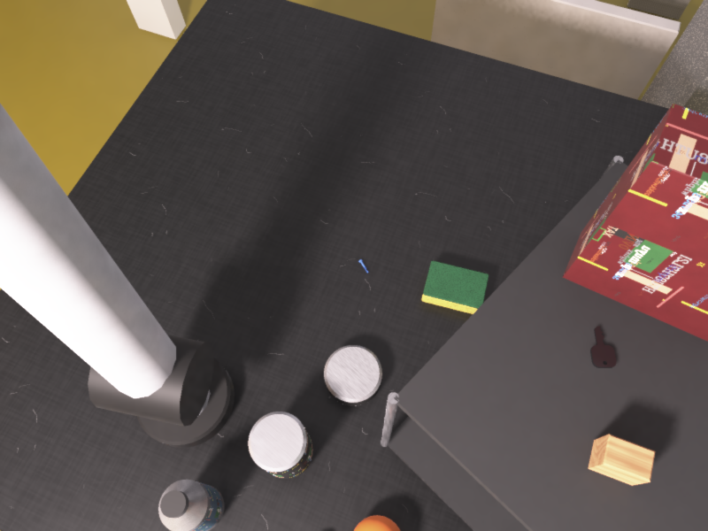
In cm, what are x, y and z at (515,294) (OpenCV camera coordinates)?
(16.7, 3.0, 59.7)

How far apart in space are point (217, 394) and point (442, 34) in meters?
1.543

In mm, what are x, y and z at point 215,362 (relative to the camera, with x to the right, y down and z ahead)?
(-204, 142, 850)

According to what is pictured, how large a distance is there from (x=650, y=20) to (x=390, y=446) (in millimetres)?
1470

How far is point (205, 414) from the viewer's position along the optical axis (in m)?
0.819

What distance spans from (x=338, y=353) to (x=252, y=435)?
0.595 ft

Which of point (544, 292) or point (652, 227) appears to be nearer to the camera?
point (652, 227)

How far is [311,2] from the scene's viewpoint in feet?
6.959

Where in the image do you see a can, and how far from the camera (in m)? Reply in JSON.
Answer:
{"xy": [353, 375], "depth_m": 0.838}

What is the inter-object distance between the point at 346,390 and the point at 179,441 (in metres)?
0.242

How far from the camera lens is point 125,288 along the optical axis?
532mm

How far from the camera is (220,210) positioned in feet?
3.279

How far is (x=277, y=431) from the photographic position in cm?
73.4

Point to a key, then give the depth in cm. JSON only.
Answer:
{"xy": [602, 352], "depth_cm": 56.6}

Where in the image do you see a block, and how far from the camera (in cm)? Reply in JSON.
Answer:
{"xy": [621, 460], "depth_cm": 49.0}

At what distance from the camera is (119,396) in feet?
2.228

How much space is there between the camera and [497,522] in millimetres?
772

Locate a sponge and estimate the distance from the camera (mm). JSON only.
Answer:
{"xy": [455, 287], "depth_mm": 896}

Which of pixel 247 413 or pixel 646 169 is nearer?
pixel 646 169

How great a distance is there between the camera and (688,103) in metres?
1.312
